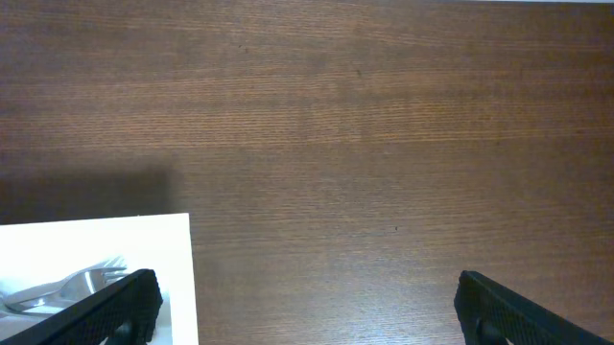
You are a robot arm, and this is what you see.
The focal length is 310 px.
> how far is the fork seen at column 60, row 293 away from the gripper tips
Around 281 millimetres to the fork seen at column 60, row 293.
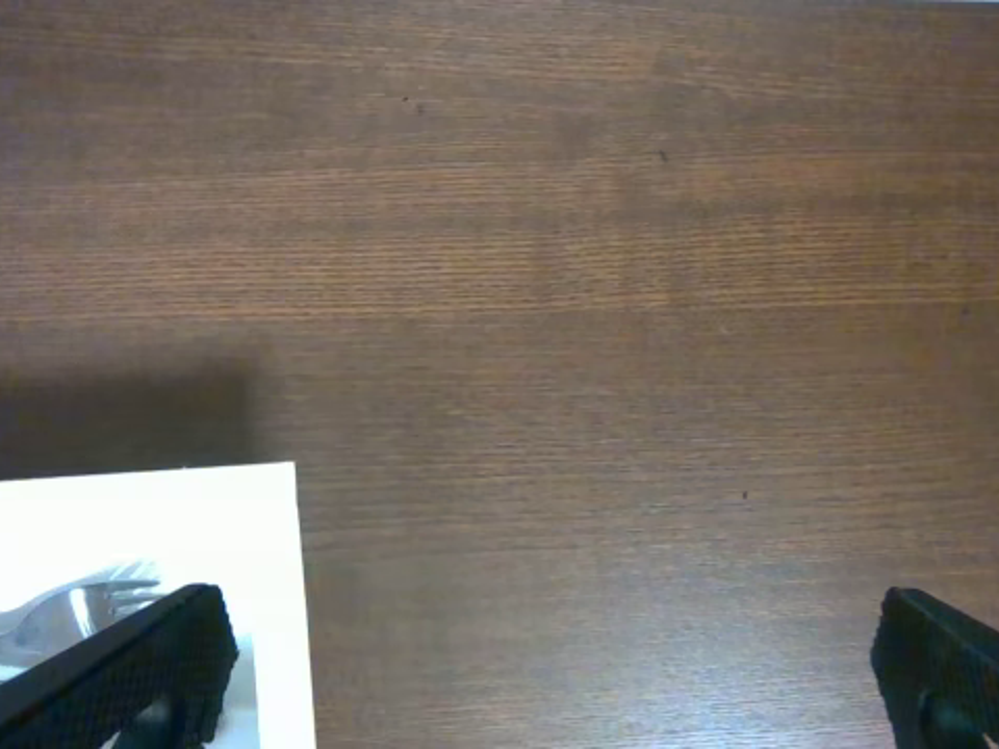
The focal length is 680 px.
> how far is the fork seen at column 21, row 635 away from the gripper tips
Around 279 millimetres to the fork seen at column 21, row 635.
